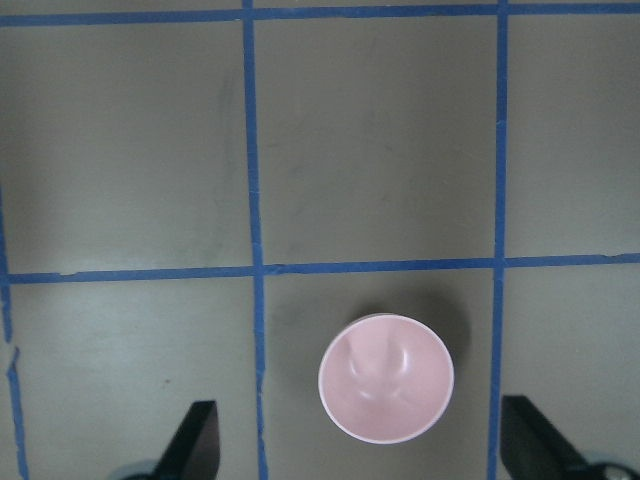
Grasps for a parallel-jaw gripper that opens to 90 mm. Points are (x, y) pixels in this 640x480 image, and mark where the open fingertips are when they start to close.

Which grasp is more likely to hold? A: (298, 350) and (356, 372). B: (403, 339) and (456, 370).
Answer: A

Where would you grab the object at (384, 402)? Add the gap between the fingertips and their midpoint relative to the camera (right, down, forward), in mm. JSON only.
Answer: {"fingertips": [[399, 360], [451, 340]], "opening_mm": 53, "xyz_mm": [99, 103, 441]}

